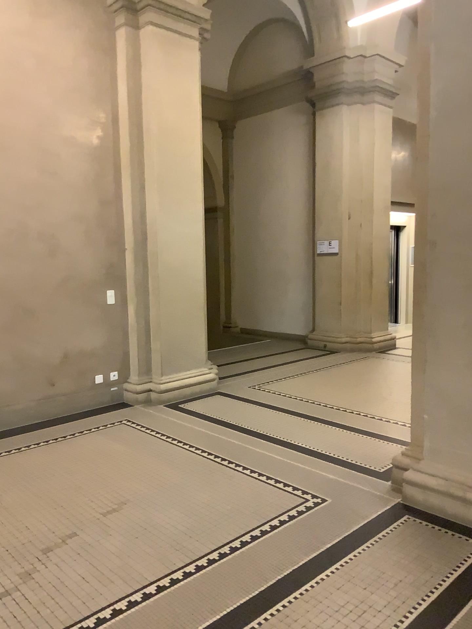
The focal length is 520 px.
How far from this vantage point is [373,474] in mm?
3676

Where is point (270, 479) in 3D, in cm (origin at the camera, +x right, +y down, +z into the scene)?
(25, 120, 364)

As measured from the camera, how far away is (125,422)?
4883 mm

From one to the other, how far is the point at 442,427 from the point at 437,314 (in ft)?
2.24

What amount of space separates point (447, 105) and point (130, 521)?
3048 mm

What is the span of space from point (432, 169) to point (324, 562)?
228 cm

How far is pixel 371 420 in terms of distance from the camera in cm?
483

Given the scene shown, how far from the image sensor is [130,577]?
100 inches

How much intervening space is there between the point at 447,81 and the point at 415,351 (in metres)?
1.61

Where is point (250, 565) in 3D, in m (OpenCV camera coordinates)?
(0.08, 1.31, 2.65)

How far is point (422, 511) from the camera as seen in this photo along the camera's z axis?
317 cm

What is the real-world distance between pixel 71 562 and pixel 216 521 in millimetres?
835

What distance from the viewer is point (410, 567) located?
8.49 ft

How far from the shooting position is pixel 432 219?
3.12 metres

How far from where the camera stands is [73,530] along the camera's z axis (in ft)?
9.78

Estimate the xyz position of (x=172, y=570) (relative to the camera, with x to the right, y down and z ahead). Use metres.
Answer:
(-0.31, 1.31, 2.61)

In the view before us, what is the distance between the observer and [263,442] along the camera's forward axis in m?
4.36
